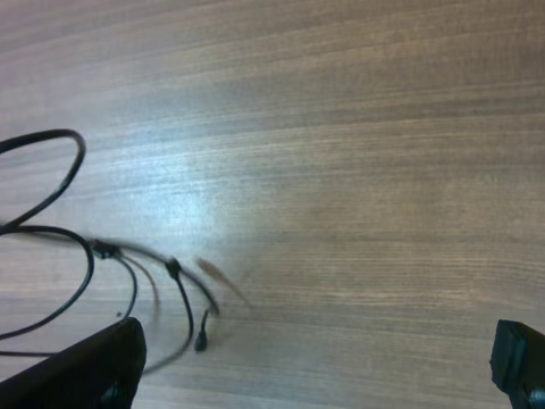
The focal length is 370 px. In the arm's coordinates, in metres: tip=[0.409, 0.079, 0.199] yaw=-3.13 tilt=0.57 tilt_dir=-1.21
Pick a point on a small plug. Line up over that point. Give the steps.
Small plug: pixel (200, 342)
Where the gripper would land: (381, 273)
Offset right in the picture ≈ -0.163 m
Offset up in the picture ≈ -0.066 m
Picture right, in the arm's axes = (cos(yaw), sin(yaw)) = (cos(-3.13), sin(-3.13)) = (-1.000, -0.012)
Picture up, in the arm's axes = (-sin(yaw), cos(yaw)) = (0.012, -1.000)
Move = offset right · picture right + offset up · picture up = -0.163 · (-1.000, -0.012) + (-0.066) · (0.012, -1.000) = (0.162, 0.068) m
Target = tip + move = (0.409, 0.079) + (0.162, 0.068) = (0.571, 0.147) m
Length of the move = √(0.162² + 0.068²) = 0.176 m
Lined up already (within 0.02 m)? 0.176 ≥ 0.02, so no
